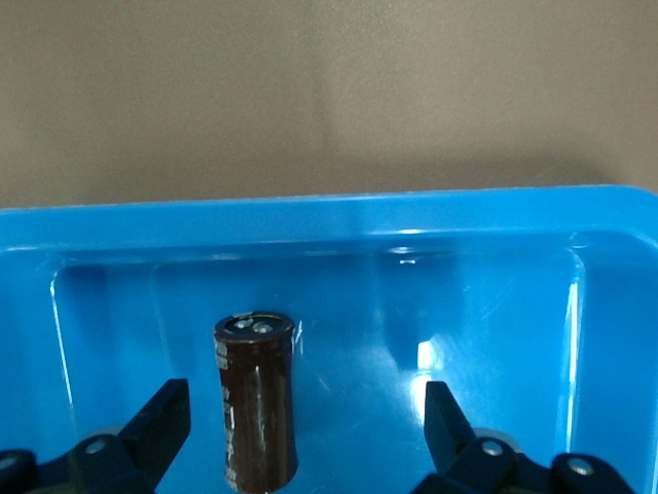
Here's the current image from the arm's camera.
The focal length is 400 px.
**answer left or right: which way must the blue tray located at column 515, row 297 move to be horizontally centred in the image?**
Left.

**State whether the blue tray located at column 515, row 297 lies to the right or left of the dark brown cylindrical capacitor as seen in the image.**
Right.

